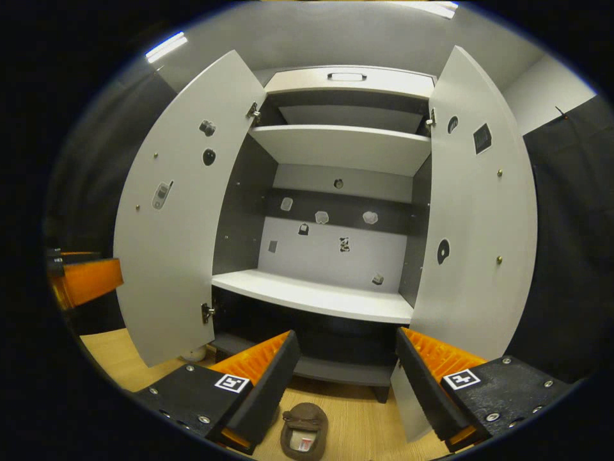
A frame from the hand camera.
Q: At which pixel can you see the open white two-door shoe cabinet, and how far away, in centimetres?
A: [343, 192], 69.6 centimeters
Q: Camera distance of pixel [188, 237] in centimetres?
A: 36.9 centimeters
